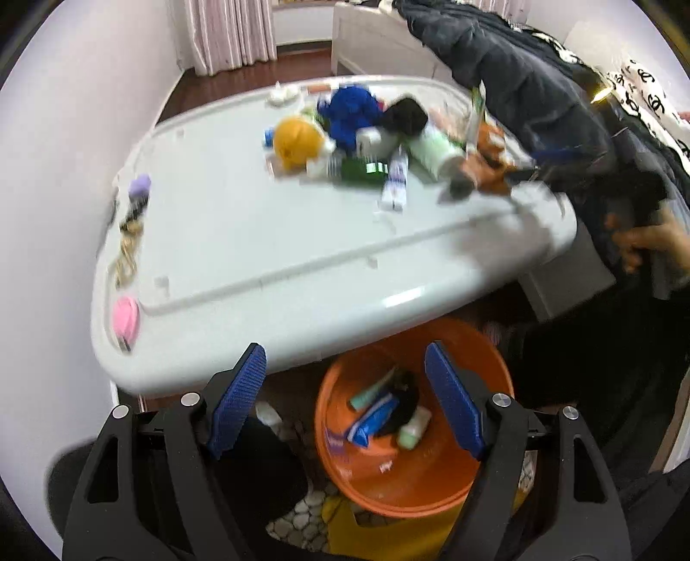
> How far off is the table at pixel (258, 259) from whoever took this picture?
0.228 m.
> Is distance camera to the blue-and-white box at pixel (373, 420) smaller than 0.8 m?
Yes.
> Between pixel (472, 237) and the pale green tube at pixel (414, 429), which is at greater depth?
The pale green tube at pixel (414, 429).
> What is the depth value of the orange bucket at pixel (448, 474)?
0.267 m.
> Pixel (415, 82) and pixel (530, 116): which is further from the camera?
Pixel (415, 82).
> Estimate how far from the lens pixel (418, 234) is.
0.249 m.
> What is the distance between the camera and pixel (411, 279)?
0.226 m.
